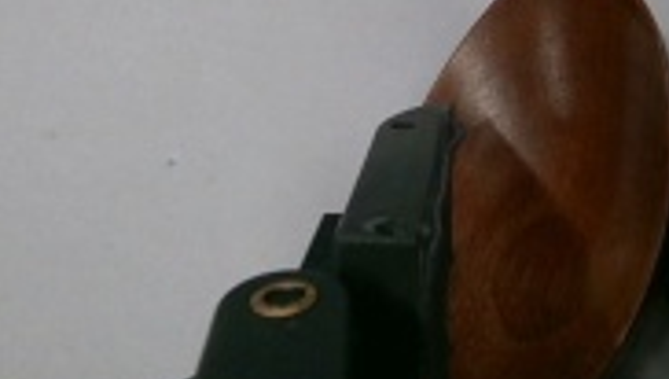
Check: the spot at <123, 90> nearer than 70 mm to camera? no
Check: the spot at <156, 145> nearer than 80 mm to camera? no
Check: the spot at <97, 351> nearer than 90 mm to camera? no
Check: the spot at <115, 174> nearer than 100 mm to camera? no
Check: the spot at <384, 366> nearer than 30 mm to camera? no
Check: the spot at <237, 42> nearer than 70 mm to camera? no
